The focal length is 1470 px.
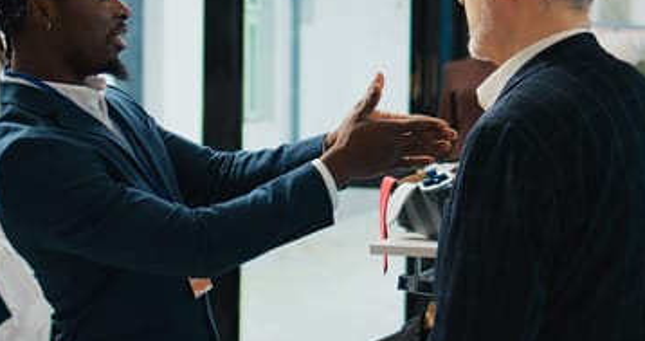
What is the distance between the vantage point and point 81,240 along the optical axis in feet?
7.24

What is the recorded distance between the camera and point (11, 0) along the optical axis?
2.42 meters

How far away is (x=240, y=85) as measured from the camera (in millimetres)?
6631

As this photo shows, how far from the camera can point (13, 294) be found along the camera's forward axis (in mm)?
4528

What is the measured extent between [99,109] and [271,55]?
4248 millimetres

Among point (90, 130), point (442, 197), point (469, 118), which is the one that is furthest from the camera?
point (469, 118)

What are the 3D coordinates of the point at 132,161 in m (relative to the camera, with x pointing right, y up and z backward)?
(-0.31, 0.01, -2.41)

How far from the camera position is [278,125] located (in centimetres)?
671

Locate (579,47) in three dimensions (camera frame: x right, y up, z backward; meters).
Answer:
(0.34, 0.16, -1.97)

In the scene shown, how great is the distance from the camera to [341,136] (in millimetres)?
2277

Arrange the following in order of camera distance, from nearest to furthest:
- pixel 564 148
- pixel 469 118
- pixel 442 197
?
pixel 564 148
pixel 442 197
pixel 469 118

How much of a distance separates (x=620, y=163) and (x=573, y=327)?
217mm

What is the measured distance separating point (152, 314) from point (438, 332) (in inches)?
25.2

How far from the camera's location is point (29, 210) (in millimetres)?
2229

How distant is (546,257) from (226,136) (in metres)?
4.83

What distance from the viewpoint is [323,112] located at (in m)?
6.68

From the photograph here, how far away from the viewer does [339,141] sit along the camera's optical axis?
226 centimetres

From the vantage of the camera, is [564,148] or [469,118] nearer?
[564,148]

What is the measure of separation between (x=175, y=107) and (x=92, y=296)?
4531 mm

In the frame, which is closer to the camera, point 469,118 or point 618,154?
point 618,154

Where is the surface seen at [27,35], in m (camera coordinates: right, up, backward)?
(-0.49, 0.23, -2.42)

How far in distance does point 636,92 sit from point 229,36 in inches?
187

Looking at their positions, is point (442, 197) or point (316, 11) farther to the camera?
point (316, 11)
